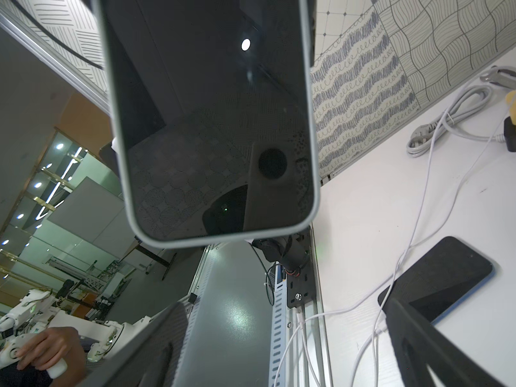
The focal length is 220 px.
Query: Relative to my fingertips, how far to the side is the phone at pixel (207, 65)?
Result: 0.028 metres left
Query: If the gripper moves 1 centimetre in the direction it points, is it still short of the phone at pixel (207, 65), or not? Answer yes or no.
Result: yes
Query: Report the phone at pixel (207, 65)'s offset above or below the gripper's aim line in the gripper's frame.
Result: 0.090 metres up
